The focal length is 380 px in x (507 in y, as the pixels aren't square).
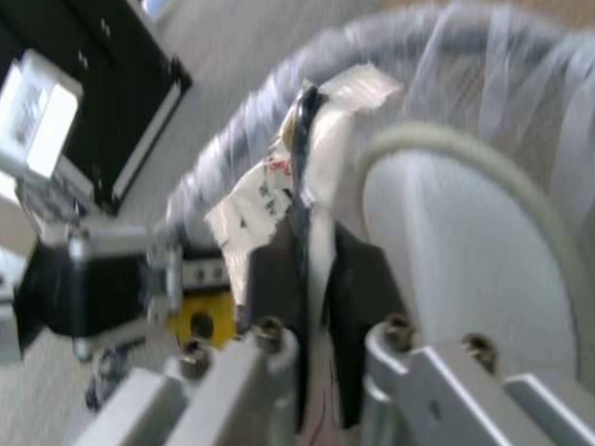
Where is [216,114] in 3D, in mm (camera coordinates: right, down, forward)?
(-255, -255, 1178)

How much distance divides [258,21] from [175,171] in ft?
1.743

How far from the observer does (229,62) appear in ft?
4.346

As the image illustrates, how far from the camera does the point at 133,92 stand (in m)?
1.216

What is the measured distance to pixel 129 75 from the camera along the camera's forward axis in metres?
1.200

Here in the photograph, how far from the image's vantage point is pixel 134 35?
1194 mm

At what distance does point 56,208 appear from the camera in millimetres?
1332

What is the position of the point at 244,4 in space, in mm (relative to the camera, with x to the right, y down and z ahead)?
(-218, -670, 1546)

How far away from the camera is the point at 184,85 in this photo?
53.15 inches

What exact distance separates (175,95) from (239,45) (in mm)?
268

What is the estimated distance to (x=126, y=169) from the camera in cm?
123.0

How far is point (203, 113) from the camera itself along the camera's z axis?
1.226 meters

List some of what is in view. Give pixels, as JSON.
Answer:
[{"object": "thin white printed wrapper", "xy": [268, 197]}, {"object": "white slipper", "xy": [460, 250]}]

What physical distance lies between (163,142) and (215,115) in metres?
0.240
